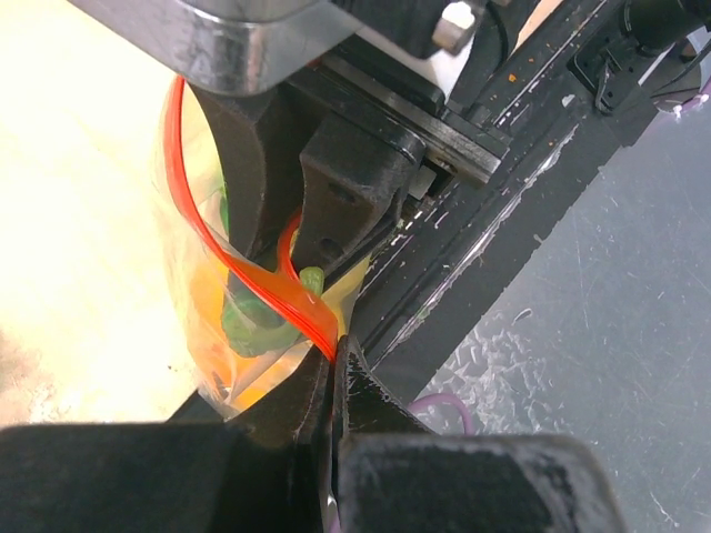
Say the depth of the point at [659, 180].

45.8 cm.

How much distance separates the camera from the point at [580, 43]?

44.0 cm.

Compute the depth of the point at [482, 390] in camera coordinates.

39.9 cm.

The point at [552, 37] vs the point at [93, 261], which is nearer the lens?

The point at [93, 261].

